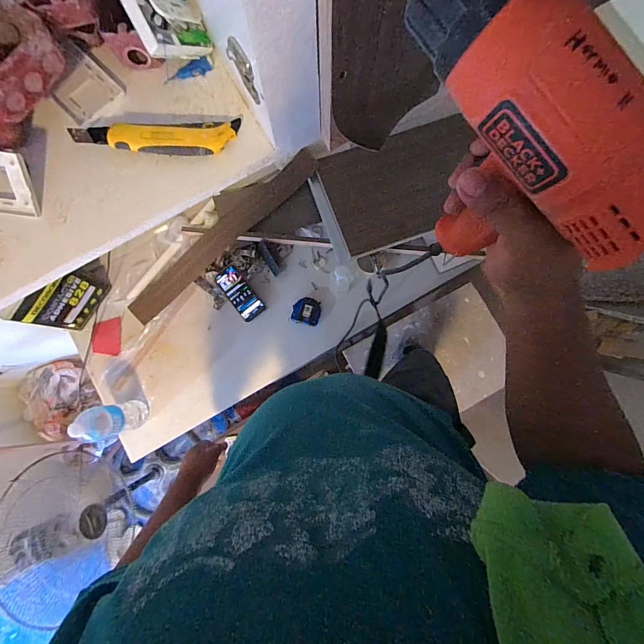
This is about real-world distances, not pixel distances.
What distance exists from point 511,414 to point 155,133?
1.649ft

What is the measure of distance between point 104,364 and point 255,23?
100.6cm

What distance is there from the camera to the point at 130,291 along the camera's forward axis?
1014 millimetres

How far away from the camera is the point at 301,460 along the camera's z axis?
1.032ft

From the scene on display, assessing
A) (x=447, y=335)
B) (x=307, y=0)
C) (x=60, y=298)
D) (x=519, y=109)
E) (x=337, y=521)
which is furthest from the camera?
(x=447, y=335)

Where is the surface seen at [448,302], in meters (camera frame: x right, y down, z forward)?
(0.496, -0.077, 1.374)

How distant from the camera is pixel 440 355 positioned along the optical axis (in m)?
1.430

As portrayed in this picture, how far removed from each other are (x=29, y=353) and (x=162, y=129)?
1.554 meters

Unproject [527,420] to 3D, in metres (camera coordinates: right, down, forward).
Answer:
(0.209, 0.100, 0.355)

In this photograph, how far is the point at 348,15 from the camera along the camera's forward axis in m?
0.279

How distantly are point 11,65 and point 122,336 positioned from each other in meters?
0.776

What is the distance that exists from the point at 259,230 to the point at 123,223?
0.624m

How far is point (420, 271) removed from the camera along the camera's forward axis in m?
1.067

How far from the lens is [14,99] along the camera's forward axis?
360mm

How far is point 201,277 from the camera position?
3.286 feet

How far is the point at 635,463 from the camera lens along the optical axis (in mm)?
302

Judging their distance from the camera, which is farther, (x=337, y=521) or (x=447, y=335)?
(x=447, y=335)

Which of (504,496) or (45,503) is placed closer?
(504,496)

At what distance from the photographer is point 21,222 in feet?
1.352

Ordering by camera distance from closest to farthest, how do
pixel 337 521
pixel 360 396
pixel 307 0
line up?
pixel 337 521, pixel 307 0, pixel 360 396

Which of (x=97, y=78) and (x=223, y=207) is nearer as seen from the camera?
(x=97, y=78)

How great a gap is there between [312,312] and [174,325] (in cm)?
40.0

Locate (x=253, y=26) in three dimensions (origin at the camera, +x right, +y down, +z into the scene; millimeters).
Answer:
(-53, -230, 272)
